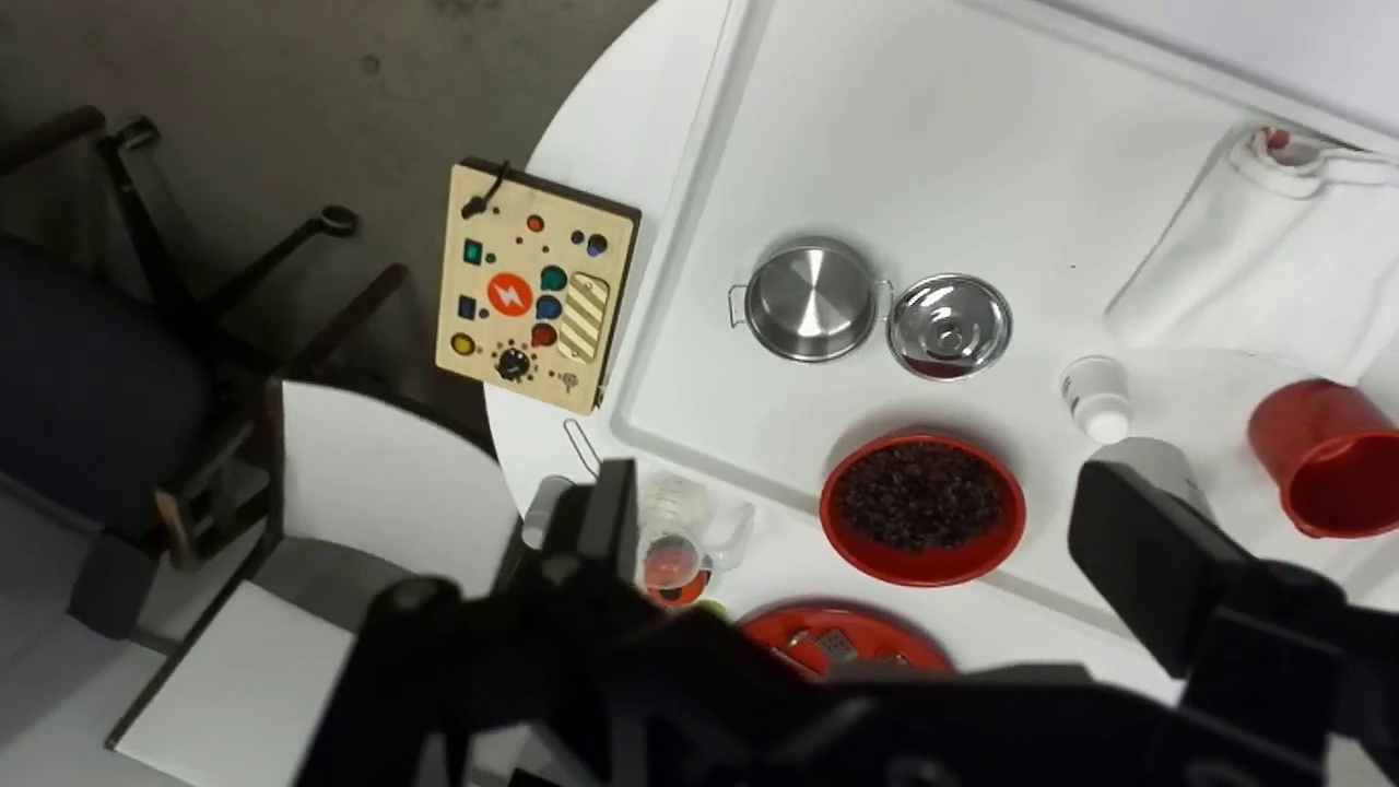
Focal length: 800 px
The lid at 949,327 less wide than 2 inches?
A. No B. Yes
A. No
